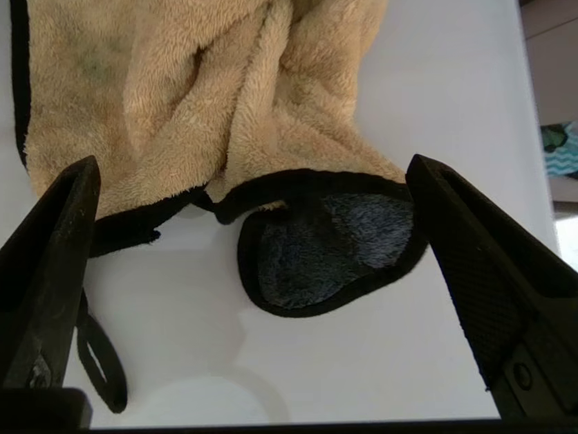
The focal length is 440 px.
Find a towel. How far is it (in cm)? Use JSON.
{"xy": [192, 37], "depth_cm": 13.7}
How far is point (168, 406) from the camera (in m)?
0.186
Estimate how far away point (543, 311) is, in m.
0.070
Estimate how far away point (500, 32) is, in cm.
21.3
